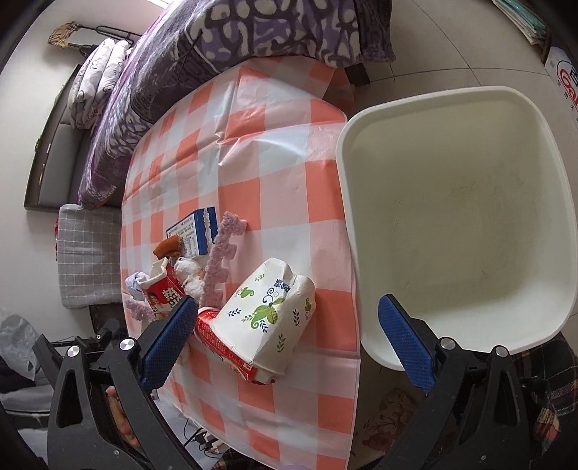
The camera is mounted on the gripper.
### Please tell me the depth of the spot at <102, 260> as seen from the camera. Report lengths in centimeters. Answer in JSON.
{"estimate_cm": 110}

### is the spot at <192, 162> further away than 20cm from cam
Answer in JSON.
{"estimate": true}

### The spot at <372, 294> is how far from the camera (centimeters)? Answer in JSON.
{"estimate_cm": 18}

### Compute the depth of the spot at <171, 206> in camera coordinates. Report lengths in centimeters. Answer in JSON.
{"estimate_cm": 33}

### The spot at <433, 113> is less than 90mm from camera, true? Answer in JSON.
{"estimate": false}

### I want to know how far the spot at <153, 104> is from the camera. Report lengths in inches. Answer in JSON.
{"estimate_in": 15}

